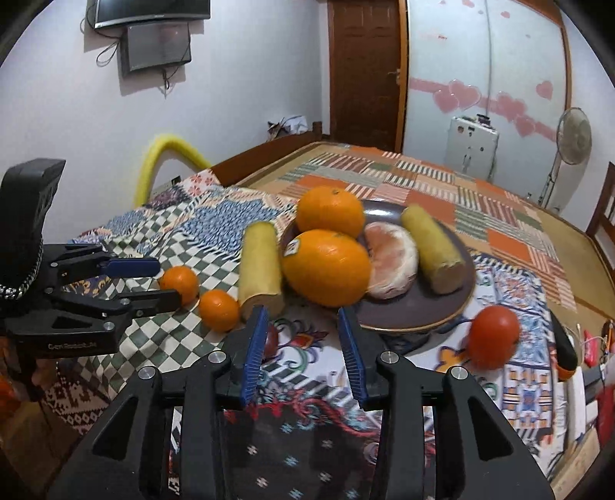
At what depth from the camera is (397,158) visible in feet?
3.521

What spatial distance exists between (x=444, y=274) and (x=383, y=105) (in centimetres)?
260.9

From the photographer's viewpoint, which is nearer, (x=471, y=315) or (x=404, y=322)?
(x=404, y=322)

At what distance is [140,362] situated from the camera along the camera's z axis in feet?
0.476

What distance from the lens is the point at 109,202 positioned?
0.882 meters

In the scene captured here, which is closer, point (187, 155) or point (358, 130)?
point (187, 155)

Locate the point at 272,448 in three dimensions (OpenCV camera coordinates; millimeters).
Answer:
(-17, 114, 106)

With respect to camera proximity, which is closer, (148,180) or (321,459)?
(321,459)

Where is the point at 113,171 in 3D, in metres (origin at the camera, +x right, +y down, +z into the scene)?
(-0.917, -0.414, 0.849)

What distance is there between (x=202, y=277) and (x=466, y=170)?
1745 mm

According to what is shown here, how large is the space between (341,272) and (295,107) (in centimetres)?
234.5

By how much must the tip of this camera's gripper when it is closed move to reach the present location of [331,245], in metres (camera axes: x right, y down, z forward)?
(0.019, -0.043, 0.024)

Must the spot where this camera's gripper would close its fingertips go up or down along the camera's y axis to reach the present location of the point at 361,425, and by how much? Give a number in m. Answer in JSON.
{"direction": "down", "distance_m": 0.068}

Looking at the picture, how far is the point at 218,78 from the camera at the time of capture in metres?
1.151

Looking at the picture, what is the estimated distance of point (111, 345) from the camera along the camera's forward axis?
0.095 meters

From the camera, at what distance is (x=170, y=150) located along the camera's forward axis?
1103mm

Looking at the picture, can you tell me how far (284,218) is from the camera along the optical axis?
312mm

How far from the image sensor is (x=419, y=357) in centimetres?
15.0

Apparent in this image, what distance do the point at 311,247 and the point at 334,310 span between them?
0.047 m

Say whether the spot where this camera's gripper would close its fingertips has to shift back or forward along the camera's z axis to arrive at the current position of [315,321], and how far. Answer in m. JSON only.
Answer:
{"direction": "forward", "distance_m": 0.054}

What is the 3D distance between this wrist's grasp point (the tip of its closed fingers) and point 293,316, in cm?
6.0

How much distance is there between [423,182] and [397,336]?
0.880 meters

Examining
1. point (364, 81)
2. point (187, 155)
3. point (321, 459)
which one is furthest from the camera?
point (364, 81)

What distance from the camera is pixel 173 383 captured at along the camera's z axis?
0.065 m

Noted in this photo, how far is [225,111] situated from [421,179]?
1.289m

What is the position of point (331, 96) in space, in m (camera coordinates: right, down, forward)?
(0.363, -1.839, 2.292)

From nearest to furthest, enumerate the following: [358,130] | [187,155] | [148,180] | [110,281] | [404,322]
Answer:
[404,322] → [110,281] → [148,180] → [187,155] → [358,130]
